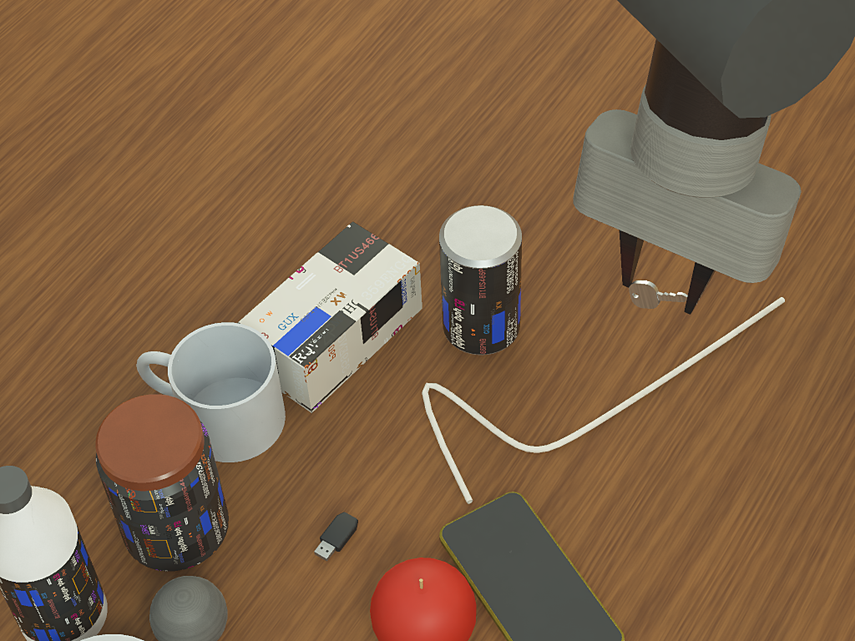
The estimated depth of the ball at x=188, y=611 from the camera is 113 cm.
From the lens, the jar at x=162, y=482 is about 112 cm away.
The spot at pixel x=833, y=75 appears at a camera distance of 153 cm.
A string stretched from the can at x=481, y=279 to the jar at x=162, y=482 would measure 30 cm.
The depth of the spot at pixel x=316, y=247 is 142 cm.
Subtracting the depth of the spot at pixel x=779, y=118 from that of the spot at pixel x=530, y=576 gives -30 cm.
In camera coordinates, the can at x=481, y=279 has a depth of 125 cm.
